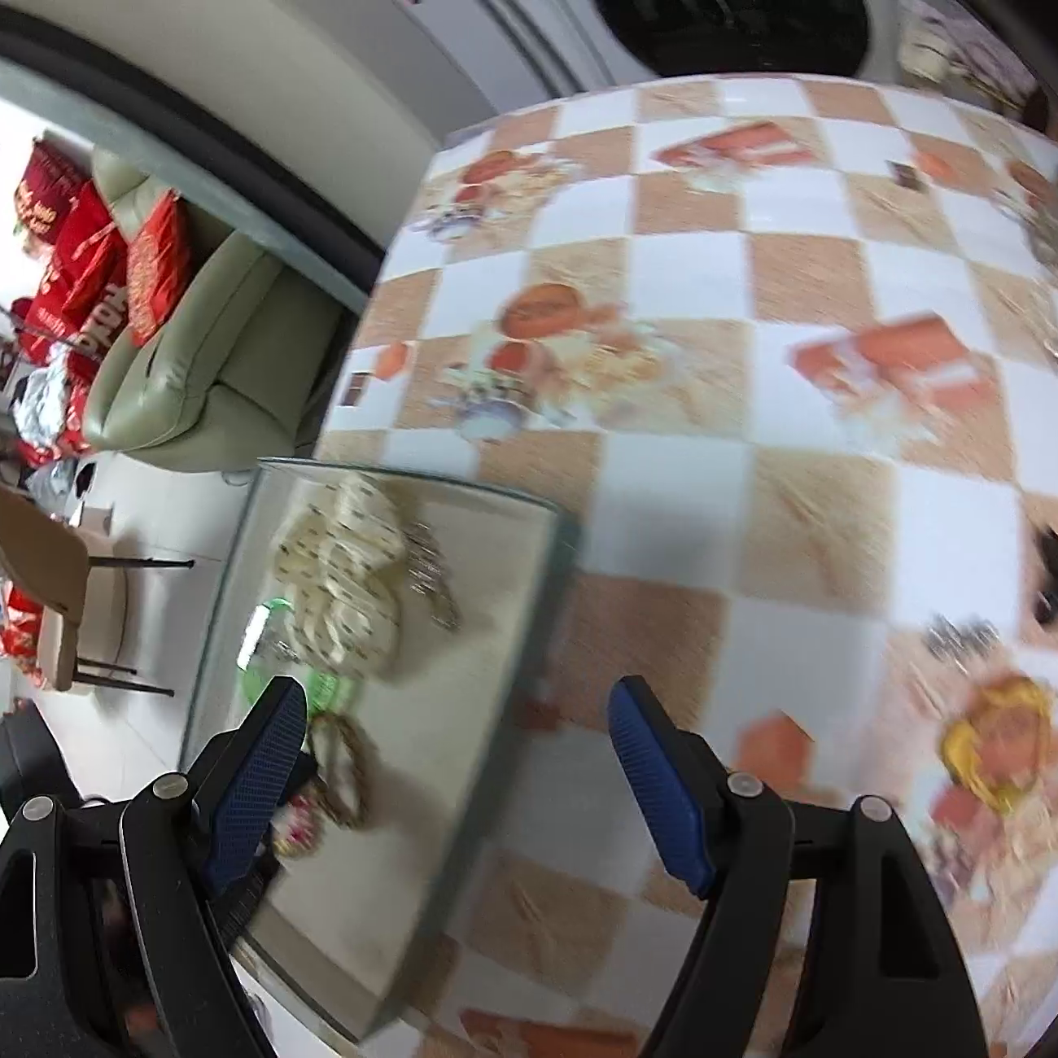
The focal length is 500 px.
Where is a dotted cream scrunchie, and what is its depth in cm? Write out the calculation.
Location: (330, 560)
Edge pixels: (330, 671), (347, 473)
Size in pixels = √((347 - 330)² + (671 - 473)²) = 199 px
True size ≈ 9.8 cm
Depth = focal length · true size / size in pixels = 500 · 9.8 / 199 = 24.6 cm
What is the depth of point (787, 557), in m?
0.160
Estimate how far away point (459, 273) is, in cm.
29.5
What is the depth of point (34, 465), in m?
3.123
